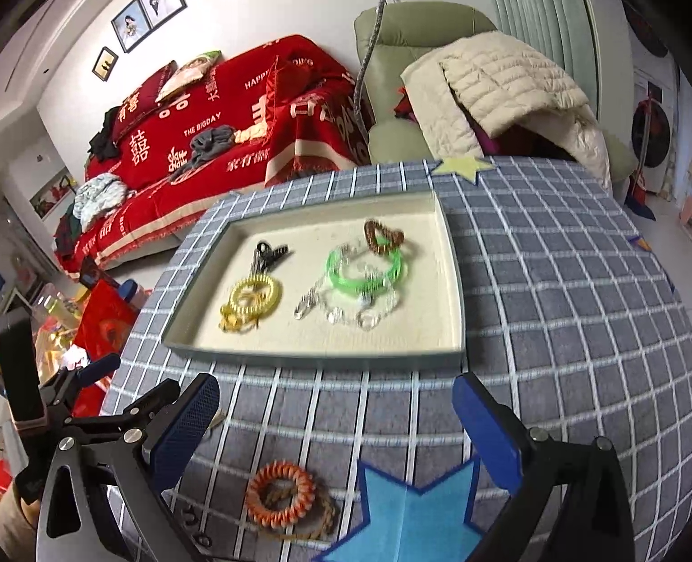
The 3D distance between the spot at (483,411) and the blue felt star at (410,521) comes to 0.122m.
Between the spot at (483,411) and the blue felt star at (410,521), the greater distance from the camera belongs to the blue felt star at (410,521).
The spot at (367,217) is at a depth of 0.346m.
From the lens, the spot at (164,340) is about 0.249m away.
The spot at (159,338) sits 0.300m from the camera.
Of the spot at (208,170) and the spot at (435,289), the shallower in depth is the spot at (435,289).
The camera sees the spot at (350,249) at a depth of 0.295m.
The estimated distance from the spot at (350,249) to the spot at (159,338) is 0.271m.
